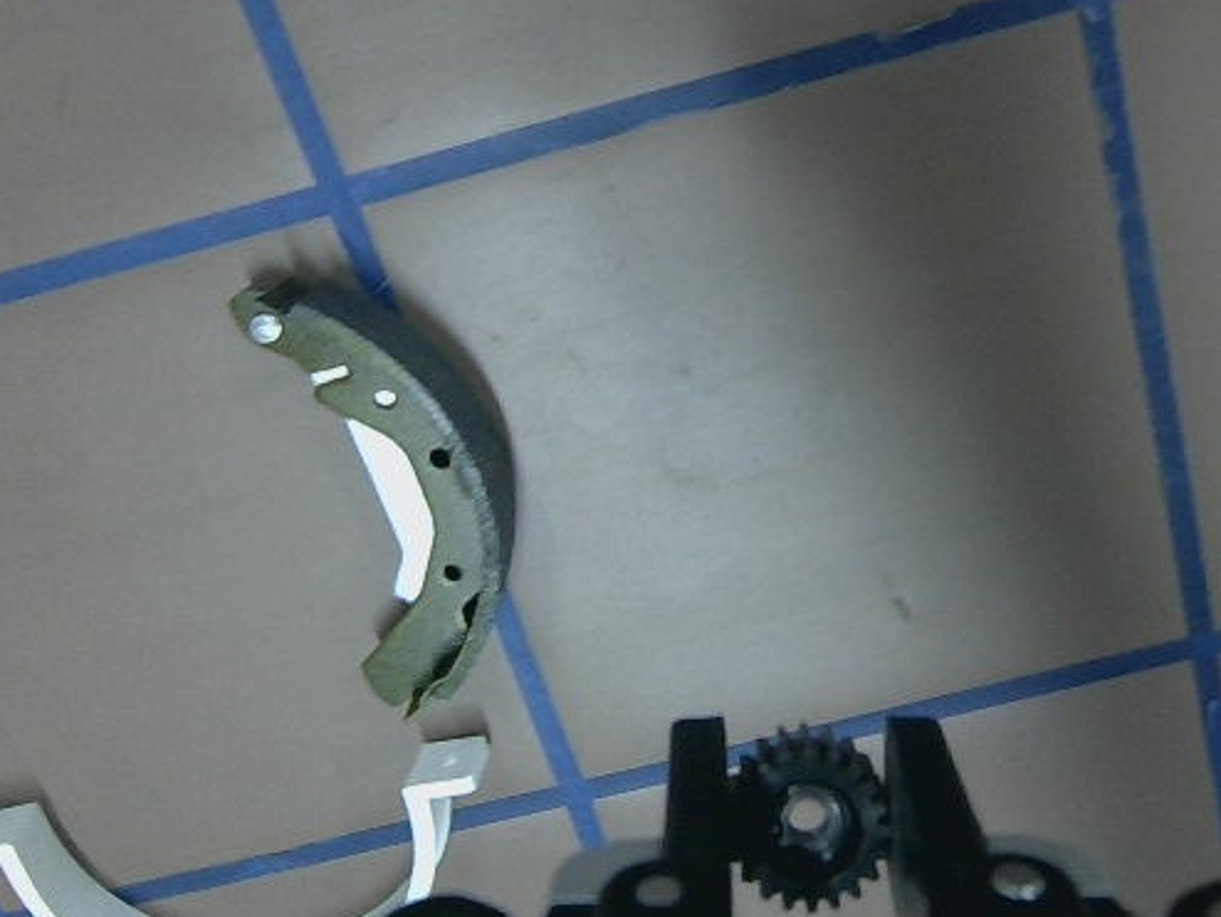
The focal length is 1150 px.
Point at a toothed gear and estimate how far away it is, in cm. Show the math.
Position in the image: (811, 794)
Endpoints: (807, 727), (819, 902)
Size in the image = √((819 - 807)² + (902 - 727)²) = 175 px
Actual size ≈ 2.2 cm
Distance from the camera = focal length · actual size / size in the image = 1150 · 2.2 / 175 = 14.5 cm
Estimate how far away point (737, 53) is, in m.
0.35
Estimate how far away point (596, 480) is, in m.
0.40
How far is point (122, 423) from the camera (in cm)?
39.0
